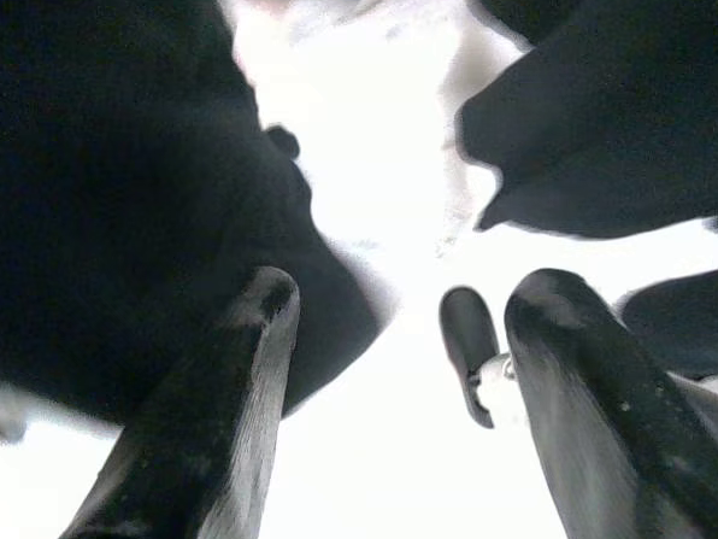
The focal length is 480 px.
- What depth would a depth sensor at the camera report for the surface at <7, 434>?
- 64.2 cm
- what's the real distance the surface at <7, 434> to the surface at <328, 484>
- 43.3 cm
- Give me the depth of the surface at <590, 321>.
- 7.2 cm
